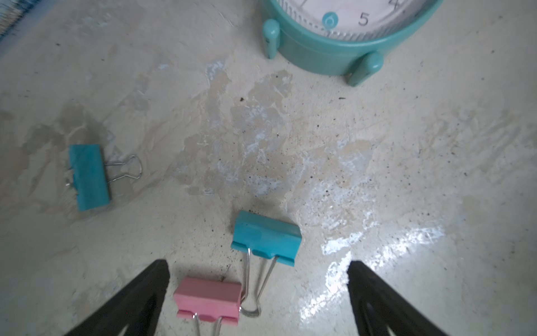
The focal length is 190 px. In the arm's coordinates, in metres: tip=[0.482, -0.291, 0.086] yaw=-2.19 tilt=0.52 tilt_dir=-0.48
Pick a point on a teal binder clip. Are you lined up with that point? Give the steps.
Teal binder clip: pixel (265, 237)
Where the gripper would land: (264, 238)
Offset right in the picture ≈ 0.001 m
Offset up in the picture ≈ 0.001 m
Picture right, in the arm's axes = (cos(yaw), sin(yaw)) = (cos(-2.19), sin(-2.19)) = (-0.580, -0.814)
Picture up, in the arm's axes = (-sin(yaw), cos(yaw)) = (0.814, -0.580)
Move = offset right × picture right + offset up × picture up = 0.001 × (-0.580, -0.814) + 0.001 × (0.814, -0.580) = (0.000, -0.001) m
Target = tip + move = (0.482, -0.291) + (0.000, -0.001) = (0.482, -0.292) m
Length of the move = √(0.000² + (-0.001)²) = 0.001 m
Lined up (within 0.02 m)? 0.001 < 0.02, so yes
